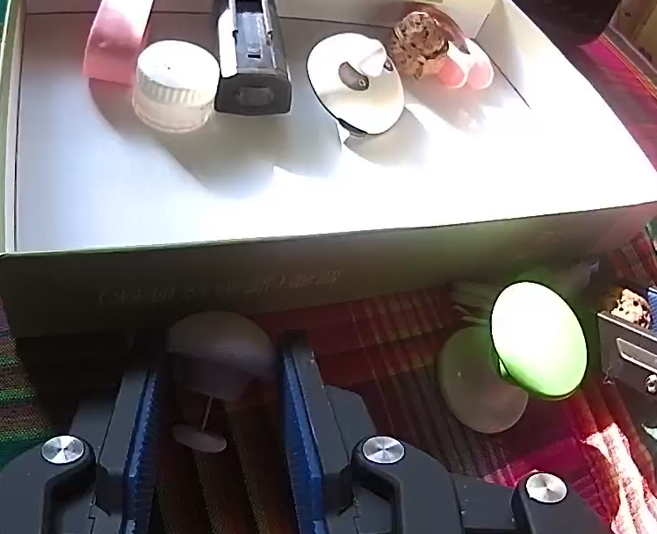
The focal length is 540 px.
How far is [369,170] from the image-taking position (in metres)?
0.189

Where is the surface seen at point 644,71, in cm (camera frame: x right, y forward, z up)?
(29.0, 40.1, 15.9)

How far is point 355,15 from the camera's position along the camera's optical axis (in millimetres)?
240

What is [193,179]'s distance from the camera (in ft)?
0.520

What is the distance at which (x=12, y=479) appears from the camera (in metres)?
0.066

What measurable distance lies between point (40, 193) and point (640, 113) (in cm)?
37.5

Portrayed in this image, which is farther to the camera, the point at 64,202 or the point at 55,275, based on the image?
the point at 64,202

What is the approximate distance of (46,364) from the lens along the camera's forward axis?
11.4 centimetres

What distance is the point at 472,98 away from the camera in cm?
24.3

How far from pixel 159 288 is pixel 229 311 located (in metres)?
0.024

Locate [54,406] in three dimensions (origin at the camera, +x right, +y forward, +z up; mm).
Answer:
(-61, 110, -34)

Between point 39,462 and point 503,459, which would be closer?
point 39,462

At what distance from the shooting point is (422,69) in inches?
8.64

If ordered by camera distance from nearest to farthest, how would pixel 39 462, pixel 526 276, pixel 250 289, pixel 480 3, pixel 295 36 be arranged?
pixel 39 462
pixel 250 289
pixel 526 276
pixel 295 36
pixel 480 3

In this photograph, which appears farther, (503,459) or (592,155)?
(592,155)

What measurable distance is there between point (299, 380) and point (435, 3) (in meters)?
0.222

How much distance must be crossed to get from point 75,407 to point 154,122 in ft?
0.309

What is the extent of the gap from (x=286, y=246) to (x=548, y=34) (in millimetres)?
305

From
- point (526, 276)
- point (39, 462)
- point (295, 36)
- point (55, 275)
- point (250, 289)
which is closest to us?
point (39, 462)

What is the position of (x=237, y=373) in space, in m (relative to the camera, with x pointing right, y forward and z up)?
(-0.019, 0.112, -0.023)

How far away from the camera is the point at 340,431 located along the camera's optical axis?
90mm

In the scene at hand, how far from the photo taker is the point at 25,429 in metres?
0.105

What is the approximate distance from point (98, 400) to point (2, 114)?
0.076 m
